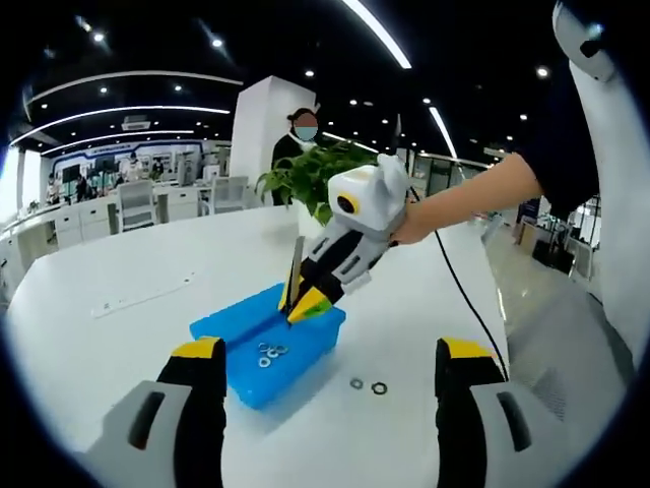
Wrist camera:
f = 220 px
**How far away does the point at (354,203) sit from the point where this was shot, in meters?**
0.205 m.

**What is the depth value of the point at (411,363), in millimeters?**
243 mm.

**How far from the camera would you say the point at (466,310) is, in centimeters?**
36.2 cm.

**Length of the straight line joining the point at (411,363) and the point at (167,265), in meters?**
0.551 m.

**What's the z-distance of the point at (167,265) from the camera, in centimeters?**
41.7 cm.

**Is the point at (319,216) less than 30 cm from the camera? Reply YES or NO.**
NO.

